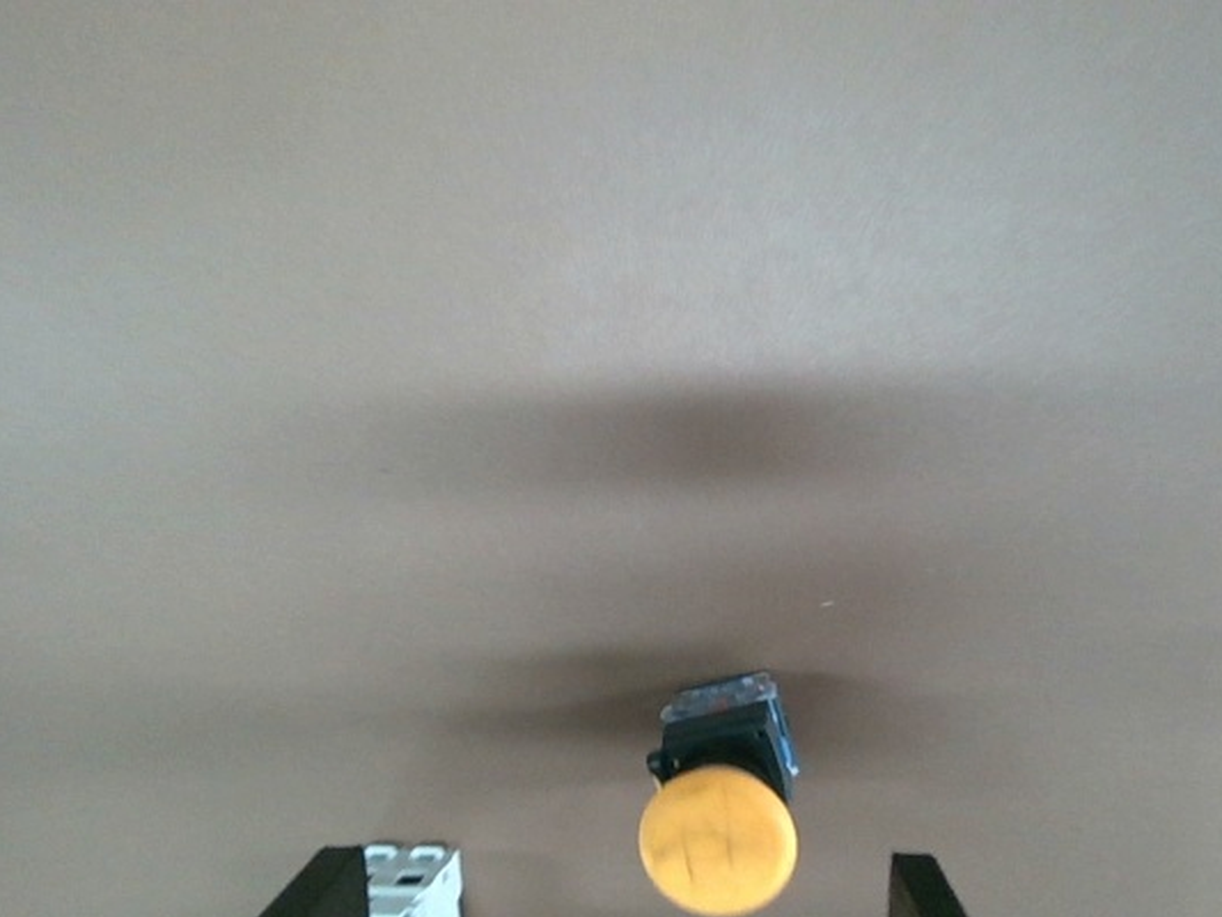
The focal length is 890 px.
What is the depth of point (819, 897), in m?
0.303
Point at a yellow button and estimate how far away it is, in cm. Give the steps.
Position in the image: (718, 835)
Edge pixels: (663, 787), (773, 897)
Apparent size = sqrt((773 - 663)^2 + (897 - 787)^2) = 156 px
Physical size: about 3.9 cm
Depth = focal length * physical size / apparent size = 890 * 3.9 / 156 = 22.2 cm
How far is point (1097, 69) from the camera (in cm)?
24.3
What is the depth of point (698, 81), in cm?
25.1
